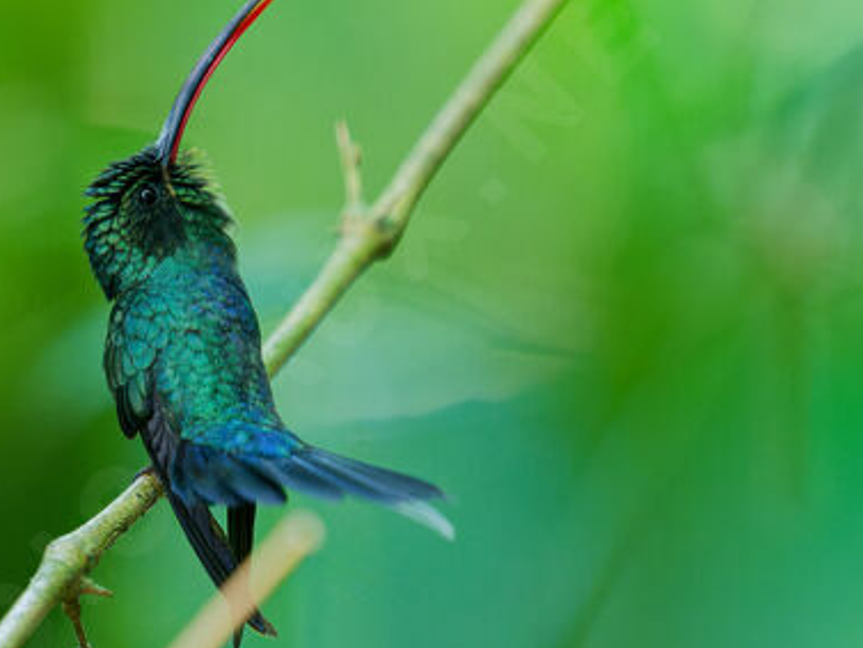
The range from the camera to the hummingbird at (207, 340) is 339 mm.
